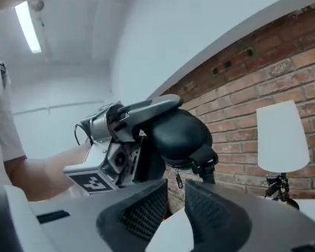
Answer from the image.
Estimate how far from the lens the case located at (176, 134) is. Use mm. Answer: 127 mm
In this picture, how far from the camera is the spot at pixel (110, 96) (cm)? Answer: 257.1 cm
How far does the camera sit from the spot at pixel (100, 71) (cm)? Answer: 254.3 cm
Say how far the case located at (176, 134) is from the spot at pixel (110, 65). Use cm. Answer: 286.5 cm
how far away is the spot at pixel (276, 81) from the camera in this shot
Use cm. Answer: 26.3 cm
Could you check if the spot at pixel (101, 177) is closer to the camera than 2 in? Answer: No
